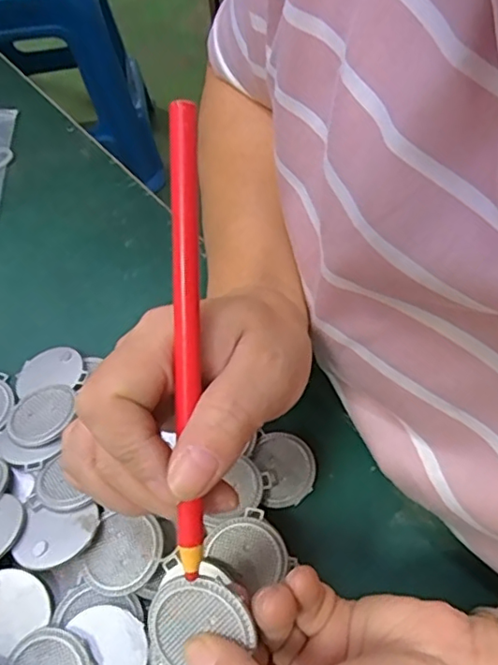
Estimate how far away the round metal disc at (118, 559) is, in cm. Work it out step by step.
Opposite edges: (120, 514), (120, 596)
Real span across the line of sight ≈ 3.9 cm
Apparent span = 596 - 514 = 82 px
Focal length ≈ 570 px
Distance from the camera = focal length × real span / apparent span = 570 × 3.9 / 82 = 27.1 cm
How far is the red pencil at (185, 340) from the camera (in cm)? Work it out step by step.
Opposite edges: (182, 100), (191, 580)
Real span across the line of sight ≈ 16.4 cm
Apparent span = √((191 - 182)² + (580 - 100)²) = 480 px
Distance from the camera = focal length × real span / apparent span = 570 × 16.4 / 480 = 19.5 cm
